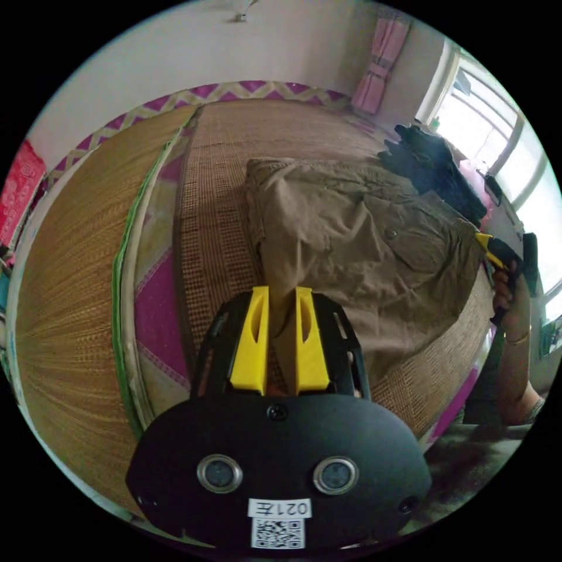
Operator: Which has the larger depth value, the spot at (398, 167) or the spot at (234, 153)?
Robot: the spot at (398, 167)
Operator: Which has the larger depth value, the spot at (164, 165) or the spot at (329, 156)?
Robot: the spot at (329, 156)
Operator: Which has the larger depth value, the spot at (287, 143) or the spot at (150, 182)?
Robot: the spot at (287, 143)
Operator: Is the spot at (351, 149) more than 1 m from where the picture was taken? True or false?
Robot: false
